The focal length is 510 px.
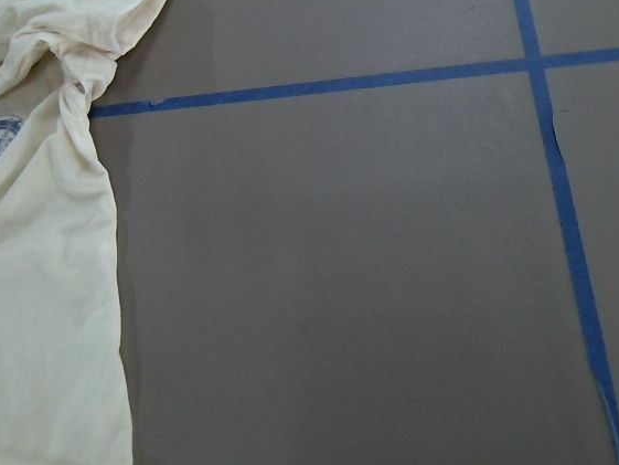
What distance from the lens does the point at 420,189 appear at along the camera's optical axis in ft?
1.029

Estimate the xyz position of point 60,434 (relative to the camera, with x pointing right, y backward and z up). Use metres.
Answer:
(-0.141, -0.294, -0.115)

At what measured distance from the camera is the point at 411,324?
28.9 cm

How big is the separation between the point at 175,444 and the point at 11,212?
0.190 meters

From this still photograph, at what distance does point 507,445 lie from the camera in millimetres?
262

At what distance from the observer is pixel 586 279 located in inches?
11.09

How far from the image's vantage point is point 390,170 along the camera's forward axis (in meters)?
0.321

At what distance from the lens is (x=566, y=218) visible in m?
0.294

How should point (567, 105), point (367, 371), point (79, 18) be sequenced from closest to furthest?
1. point (367, 371)
2. point (567, 105)
3. point (79, 18)

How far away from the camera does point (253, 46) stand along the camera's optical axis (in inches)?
14.56

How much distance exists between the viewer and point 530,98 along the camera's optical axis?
1.058 ft

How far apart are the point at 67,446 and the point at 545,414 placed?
260 mm

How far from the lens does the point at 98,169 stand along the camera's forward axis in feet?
1.120

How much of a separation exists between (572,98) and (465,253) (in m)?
0.124

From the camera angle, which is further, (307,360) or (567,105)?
(567,105)

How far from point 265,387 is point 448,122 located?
7.80 inches

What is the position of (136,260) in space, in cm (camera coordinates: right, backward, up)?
(-11.1, -32.8, -1.8)

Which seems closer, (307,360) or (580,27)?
(307,360)

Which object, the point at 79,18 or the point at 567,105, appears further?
the point at 79,18

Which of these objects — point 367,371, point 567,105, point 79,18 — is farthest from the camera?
point 79,18

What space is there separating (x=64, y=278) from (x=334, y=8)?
26.4cm

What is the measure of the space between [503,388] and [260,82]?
0.249 metres

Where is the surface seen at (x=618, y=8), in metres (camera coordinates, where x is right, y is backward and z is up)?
(0.207, -0.334, 0.150)
